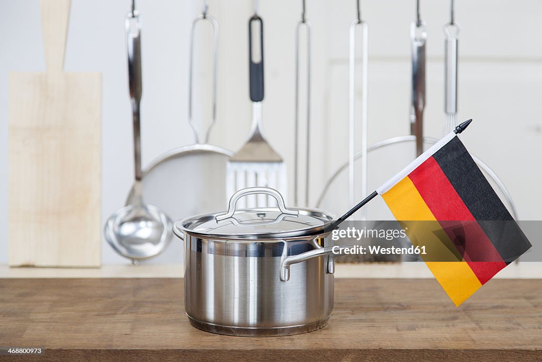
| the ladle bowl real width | 91 millimeters |
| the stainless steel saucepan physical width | 144 millimeters |
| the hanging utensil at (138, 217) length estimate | 333 millimeters |
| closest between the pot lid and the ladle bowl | the pot lid |
